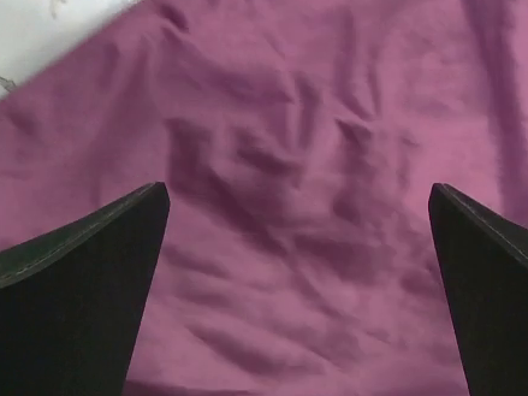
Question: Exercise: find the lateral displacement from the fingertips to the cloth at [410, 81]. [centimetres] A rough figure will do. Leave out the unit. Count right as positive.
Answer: 7

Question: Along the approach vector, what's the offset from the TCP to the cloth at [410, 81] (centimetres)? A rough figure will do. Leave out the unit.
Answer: 15

